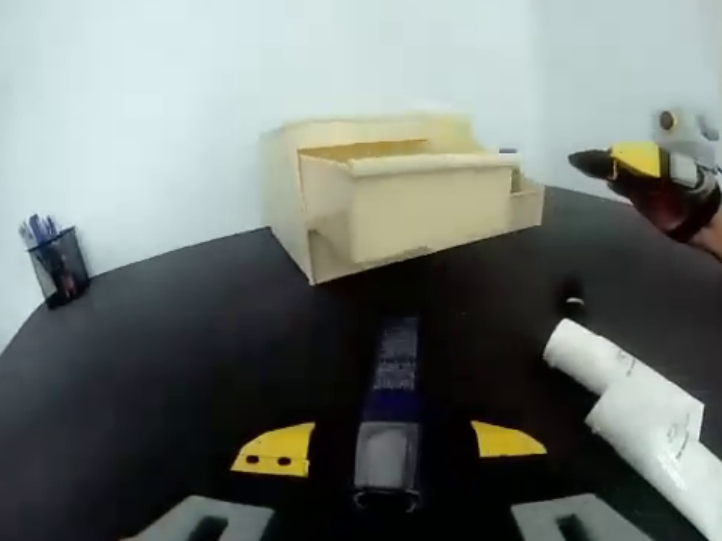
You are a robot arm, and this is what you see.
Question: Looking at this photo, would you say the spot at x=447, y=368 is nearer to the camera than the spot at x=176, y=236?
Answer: Yes

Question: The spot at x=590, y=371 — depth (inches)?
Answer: 4.8 inches

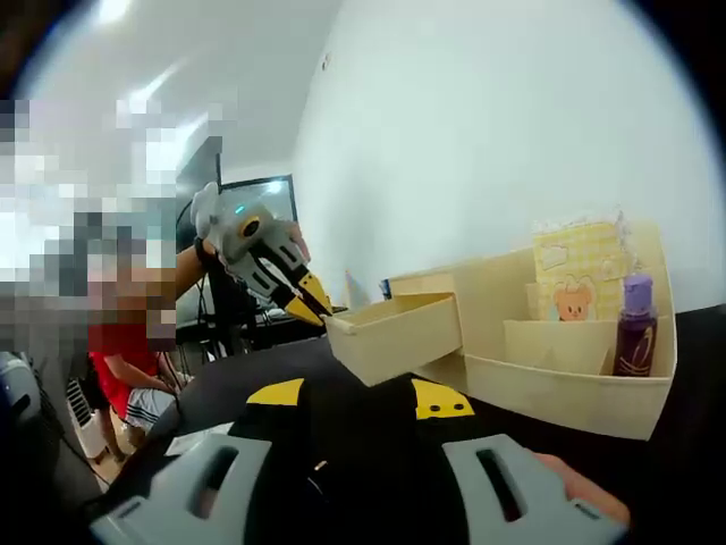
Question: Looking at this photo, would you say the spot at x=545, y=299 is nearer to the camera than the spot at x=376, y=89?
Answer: Yes

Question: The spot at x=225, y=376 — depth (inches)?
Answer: 17.3 inches

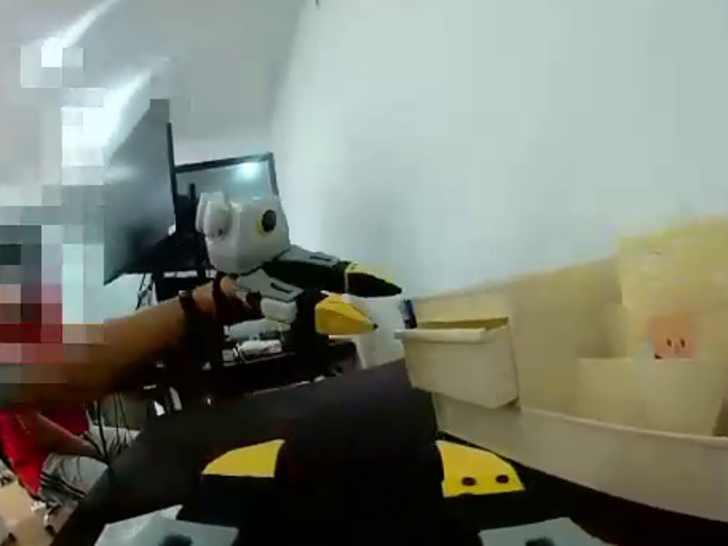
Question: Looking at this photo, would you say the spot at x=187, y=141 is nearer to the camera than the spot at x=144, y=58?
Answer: No

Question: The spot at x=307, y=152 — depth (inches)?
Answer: 65.3 inches

